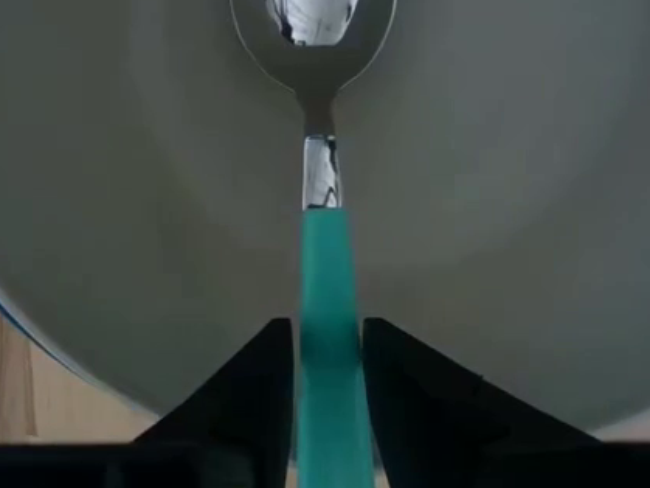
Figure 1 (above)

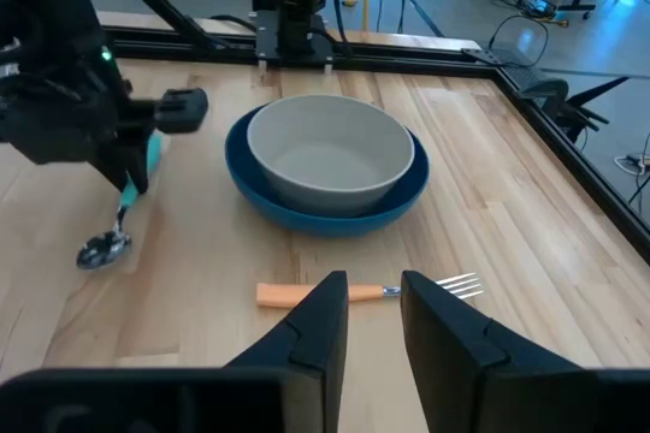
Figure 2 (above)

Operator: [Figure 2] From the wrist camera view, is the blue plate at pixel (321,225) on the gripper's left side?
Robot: Yes.
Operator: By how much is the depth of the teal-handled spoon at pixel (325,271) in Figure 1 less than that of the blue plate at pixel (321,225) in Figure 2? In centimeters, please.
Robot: 25.1 cm.
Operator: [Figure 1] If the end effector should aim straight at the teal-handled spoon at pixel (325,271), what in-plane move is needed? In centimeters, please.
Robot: Left: 0.2 cm; up: 1.9 cm.
